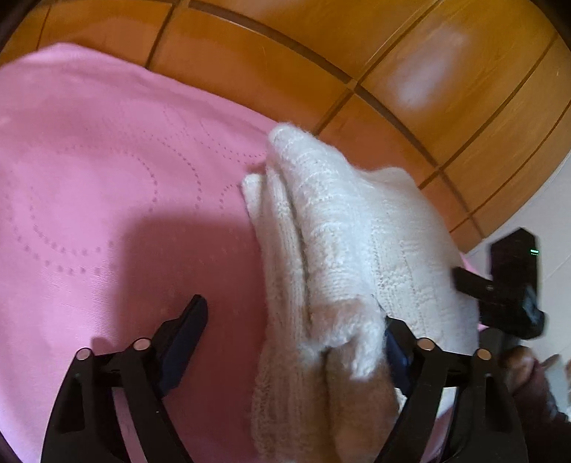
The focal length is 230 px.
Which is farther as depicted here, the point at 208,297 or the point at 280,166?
the point at 280,166

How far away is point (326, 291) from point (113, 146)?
18.0cm

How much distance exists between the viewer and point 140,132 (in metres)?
0.16

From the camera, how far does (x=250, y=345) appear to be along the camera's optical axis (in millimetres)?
103

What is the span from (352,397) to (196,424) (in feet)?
0.21

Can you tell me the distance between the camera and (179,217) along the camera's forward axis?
131 mm

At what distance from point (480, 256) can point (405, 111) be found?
95.7 centimetres

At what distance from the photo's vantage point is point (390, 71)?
331mm

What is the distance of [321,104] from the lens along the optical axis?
1.276 feet

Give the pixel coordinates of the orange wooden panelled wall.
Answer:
(358, 41)

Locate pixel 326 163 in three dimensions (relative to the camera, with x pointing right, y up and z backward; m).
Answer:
(0.023, 0.039, -0.125)

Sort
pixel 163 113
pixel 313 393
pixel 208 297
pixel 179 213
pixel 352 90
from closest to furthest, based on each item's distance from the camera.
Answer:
pixel 313 393 < pixel 208 297 < pixel 179 213 < pixel 163 113 < pixel 352 90

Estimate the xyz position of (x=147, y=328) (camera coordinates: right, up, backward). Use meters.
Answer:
(-0.061, -0.043, -0.081)

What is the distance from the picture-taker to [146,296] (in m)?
0.09

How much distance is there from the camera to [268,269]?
4.61 inches

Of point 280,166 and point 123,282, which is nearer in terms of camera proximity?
point 123,282

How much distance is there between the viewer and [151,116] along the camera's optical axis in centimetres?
18.4

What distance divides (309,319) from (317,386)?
0.03 m
